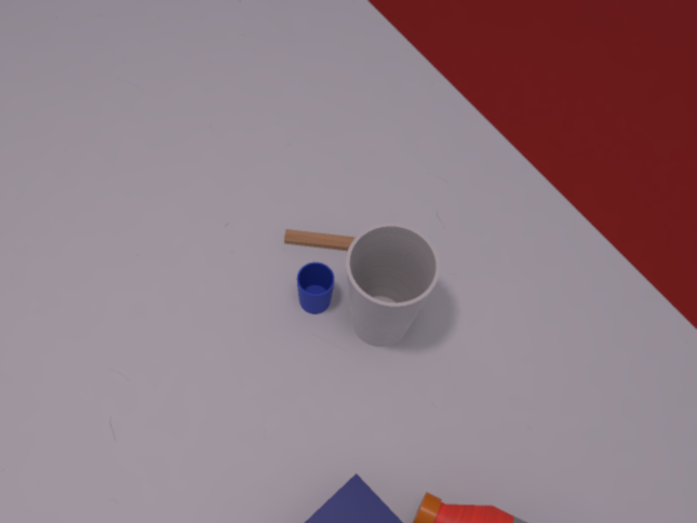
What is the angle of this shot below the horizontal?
62 degrees
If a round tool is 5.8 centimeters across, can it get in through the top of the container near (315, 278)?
no
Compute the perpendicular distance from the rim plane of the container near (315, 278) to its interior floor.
4.1 centimeters
